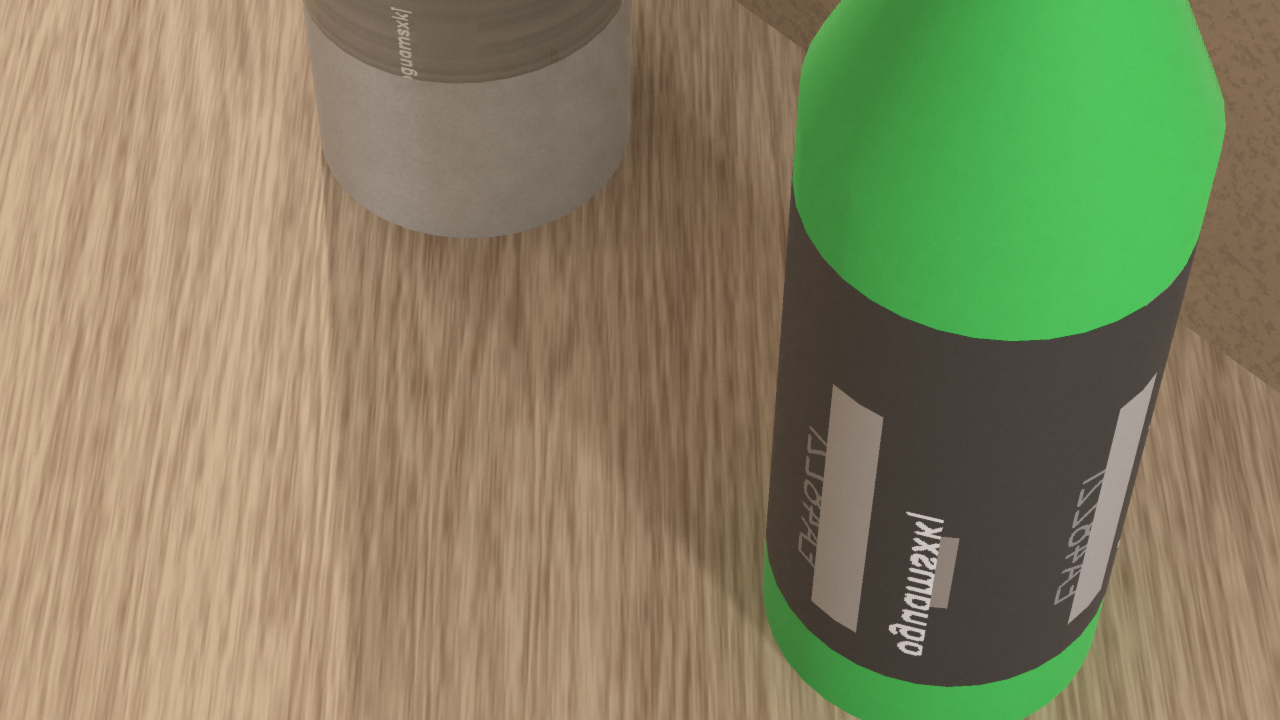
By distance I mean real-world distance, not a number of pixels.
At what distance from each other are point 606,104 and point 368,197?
48mm

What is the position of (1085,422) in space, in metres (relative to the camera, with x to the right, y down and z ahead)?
(0.060, 0.008, 0.338)

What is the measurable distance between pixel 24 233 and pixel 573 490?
11.9 centimetres

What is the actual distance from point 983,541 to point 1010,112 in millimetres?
78

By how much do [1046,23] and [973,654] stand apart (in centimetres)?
11.9

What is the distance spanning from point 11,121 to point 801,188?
0.691 ft

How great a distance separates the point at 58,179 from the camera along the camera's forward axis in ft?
1.55

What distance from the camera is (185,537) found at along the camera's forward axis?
0.42m

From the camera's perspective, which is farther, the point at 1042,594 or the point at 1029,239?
the point at 1042,594

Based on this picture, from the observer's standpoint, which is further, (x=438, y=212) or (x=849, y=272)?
(x=438, y=212)

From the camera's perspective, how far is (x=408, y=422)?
17.18 inches

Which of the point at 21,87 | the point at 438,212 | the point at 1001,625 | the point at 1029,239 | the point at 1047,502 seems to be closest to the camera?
the point at 1029,239

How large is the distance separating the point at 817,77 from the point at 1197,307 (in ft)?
0.49

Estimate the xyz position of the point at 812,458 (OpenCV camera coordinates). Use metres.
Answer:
(0.025, 0.014, 0.361)

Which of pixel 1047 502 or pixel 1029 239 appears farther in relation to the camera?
pixel 1047 502

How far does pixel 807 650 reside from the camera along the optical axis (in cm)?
39.6

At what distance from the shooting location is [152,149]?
0.48m

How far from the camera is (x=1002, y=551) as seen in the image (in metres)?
0.36

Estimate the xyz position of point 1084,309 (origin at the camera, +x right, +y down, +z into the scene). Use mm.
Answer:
(57, -6, 318)

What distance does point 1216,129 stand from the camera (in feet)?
1.04

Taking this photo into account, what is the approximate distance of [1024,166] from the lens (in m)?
0.30

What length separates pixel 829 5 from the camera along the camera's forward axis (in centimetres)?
48.2

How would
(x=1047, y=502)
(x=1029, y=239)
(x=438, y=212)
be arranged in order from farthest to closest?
1. (x=438, y=212)
2. (x=1047, y=502)
3. (x=1029, y=239)
